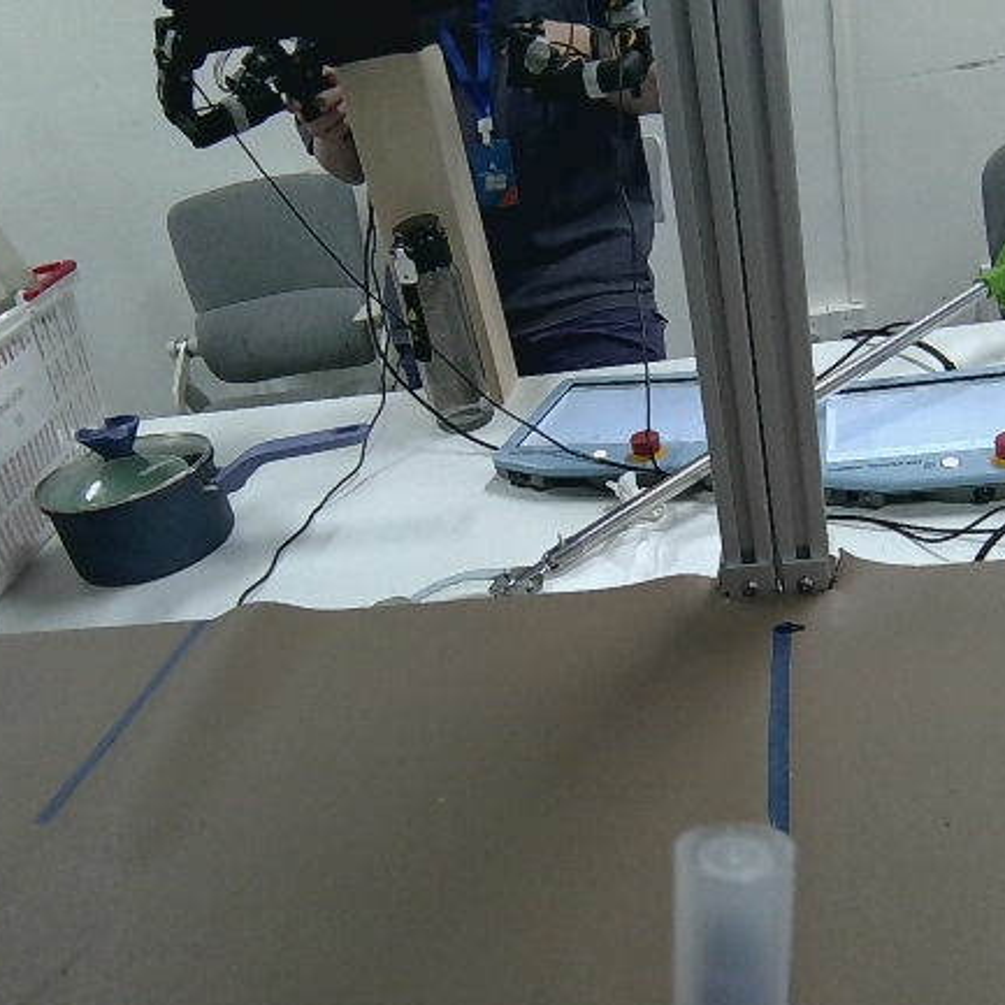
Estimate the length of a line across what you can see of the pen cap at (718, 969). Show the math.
True size: about 2.2 cm
Opposite edges: (674, 969), (787, 969)
Size in the image = 787 - 674 = 113 px
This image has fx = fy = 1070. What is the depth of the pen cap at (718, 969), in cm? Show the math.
Distance = focal length * true size / size in the image = 1070 * 2.2 / 113 = 20.8 cm
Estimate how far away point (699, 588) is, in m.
0.666
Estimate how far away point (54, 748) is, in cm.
63.6
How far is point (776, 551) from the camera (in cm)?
62.5
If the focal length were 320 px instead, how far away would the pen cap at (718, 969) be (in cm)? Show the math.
Distance = focal length * true size / size in the image = 320 * 2.2 / 113 = 6.2 cm
